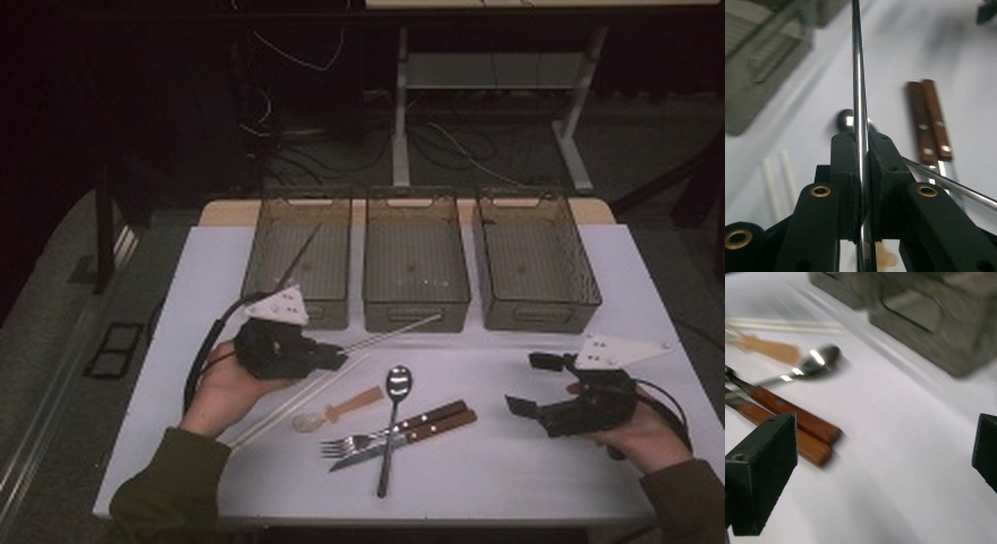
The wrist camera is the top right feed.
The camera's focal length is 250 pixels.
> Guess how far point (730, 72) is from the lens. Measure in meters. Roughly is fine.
Its depth is about 0.16 m.
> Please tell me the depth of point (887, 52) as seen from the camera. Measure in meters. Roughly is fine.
Approximately 0.31 m.
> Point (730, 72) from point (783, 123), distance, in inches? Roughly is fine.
3 in or so.
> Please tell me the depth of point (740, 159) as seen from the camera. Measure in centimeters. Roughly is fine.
Roughly 19 cm.
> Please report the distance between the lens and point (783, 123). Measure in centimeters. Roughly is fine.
I'd say 22 cm.
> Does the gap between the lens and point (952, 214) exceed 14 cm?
no
